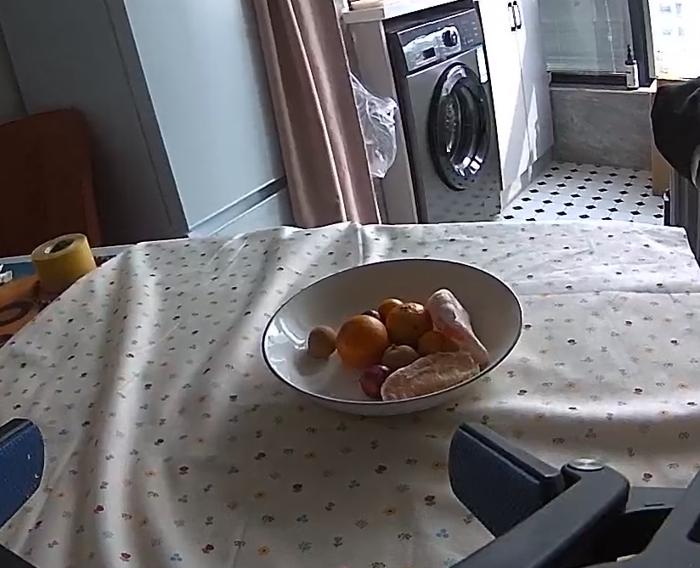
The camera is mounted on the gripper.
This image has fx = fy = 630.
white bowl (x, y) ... (290,329)
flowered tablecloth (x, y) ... (192,393)
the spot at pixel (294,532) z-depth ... 37 cm
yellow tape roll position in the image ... (64,261)
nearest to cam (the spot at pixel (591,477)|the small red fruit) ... the spot at pixel (591,477)
